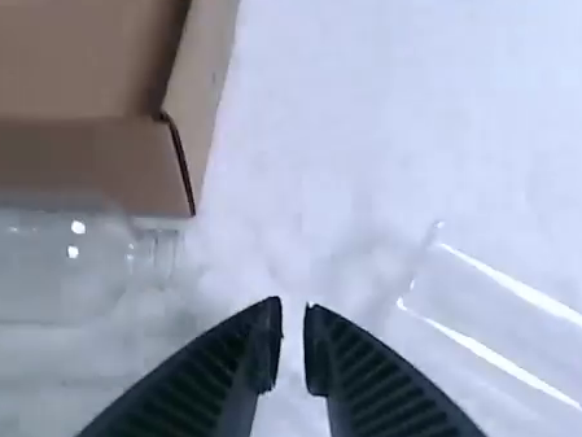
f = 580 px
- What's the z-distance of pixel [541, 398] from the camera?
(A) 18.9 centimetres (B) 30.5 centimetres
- A
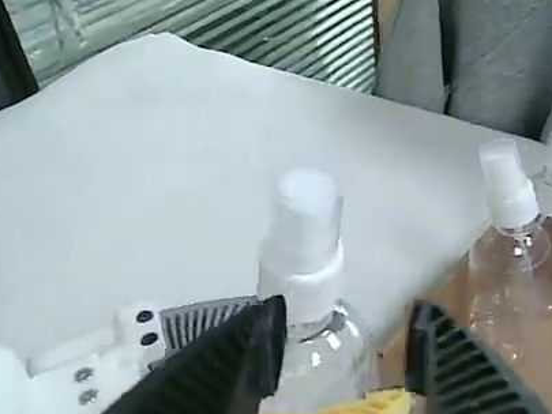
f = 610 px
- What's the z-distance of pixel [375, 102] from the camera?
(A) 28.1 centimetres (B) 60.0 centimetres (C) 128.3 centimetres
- B
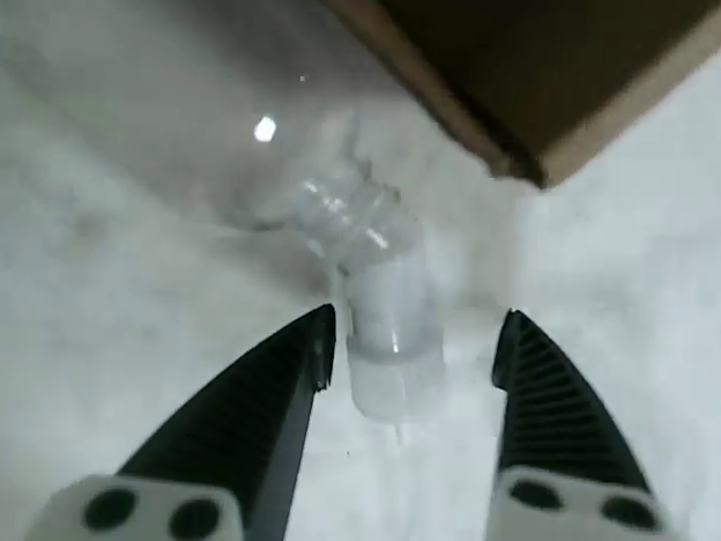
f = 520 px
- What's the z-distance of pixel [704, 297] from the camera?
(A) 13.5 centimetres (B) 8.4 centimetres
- A
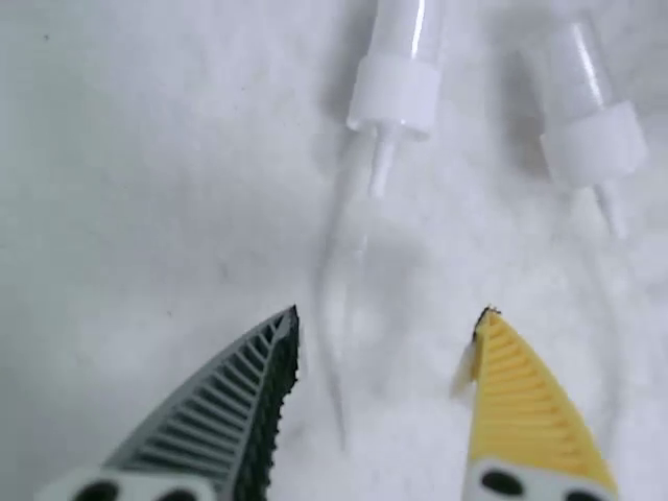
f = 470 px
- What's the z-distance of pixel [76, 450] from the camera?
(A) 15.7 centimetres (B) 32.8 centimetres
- A
